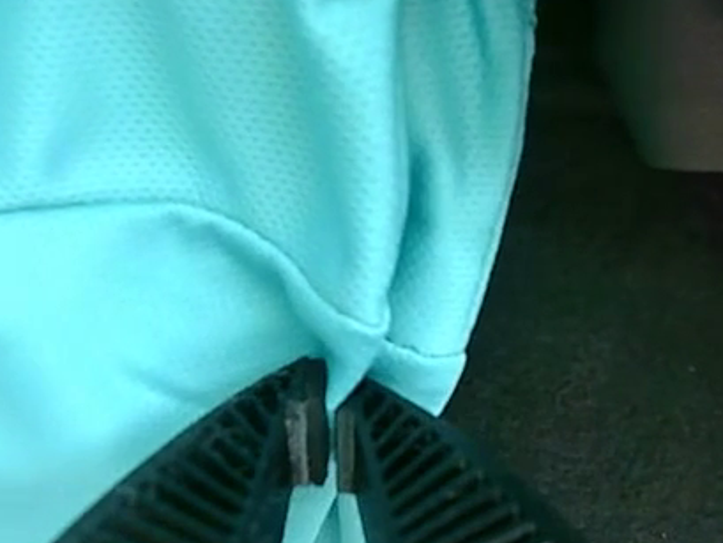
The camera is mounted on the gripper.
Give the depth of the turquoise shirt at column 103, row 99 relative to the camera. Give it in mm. 118
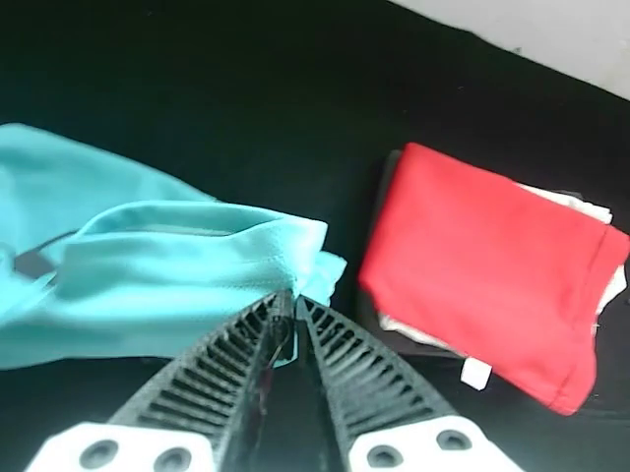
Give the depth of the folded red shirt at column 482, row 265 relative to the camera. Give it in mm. 293
